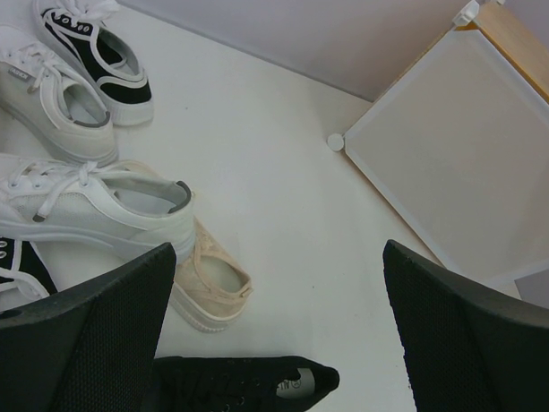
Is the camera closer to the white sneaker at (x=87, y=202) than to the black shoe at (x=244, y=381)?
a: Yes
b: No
a
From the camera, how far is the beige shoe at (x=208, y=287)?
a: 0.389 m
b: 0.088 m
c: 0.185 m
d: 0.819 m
a
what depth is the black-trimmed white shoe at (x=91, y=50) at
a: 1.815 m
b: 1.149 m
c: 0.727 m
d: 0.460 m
d
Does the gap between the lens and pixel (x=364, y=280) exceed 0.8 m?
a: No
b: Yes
a
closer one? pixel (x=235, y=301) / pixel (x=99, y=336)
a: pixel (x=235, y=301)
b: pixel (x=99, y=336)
b
